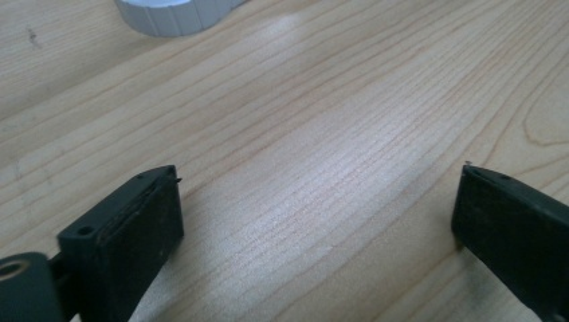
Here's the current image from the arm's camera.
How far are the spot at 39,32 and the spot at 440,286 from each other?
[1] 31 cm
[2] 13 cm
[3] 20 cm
3
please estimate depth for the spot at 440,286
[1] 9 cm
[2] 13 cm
1
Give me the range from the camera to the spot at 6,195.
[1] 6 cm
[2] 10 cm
2
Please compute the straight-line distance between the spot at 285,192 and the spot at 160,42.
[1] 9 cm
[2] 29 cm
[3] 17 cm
1
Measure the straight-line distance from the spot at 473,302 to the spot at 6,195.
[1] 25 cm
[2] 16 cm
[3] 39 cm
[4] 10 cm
2
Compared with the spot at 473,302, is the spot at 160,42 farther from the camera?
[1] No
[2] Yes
2
